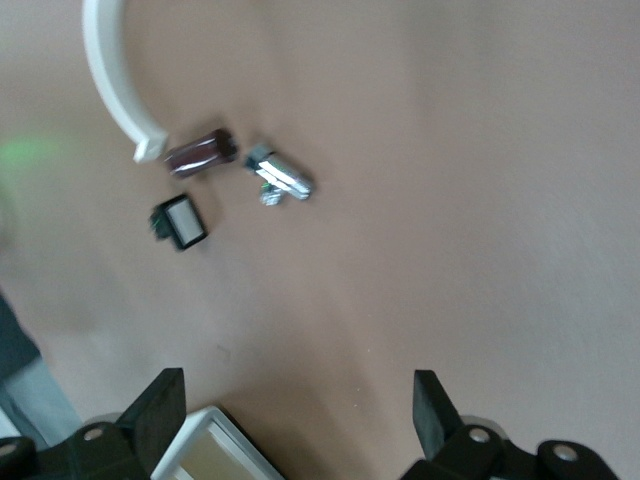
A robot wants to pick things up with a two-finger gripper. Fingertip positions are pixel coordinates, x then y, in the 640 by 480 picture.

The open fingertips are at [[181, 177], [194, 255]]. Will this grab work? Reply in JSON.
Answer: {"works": true}

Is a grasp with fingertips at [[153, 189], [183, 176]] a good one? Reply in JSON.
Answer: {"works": false, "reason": "misses"}

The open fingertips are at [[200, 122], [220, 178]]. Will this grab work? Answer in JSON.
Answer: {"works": true}

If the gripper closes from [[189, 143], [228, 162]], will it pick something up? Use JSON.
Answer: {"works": false, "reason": "too_narrow"}

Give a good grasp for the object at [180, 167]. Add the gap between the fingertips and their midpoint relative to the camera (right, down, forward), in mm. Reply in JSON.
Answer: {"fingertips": [[195, 126], [219, 177]], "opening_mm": 48, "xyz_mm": [-102, -82, 343]}

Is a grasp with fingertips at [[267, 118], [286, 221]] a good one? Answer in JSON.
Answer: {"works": true}

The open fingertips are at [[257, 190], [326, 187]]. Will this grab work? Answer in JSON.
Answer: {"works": true}

